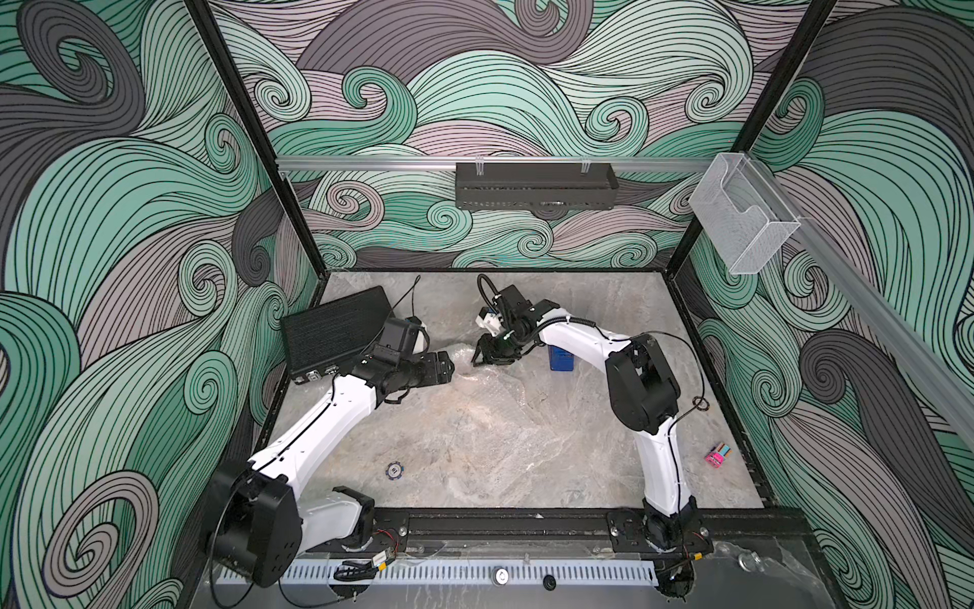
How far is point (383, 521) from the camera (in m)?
0.762
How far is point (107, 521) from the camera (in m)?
0.557
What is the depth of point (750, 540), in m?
0.743
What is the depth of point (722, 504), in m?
0.784
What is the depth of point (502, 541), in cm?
74.1
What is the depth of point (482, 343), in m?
0.846
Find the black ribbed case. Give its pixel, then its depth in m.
(320, 341), 0.984 m
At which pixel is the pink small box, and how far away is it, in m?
(715, 458), 0.823 m
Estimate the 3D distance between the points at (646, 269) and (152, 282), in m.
1.310
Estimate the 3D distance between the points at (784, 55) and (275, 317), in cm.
136.4
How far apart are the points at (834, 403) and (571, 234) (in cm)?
73.2
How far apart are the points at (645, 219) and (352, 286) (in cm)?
94.8
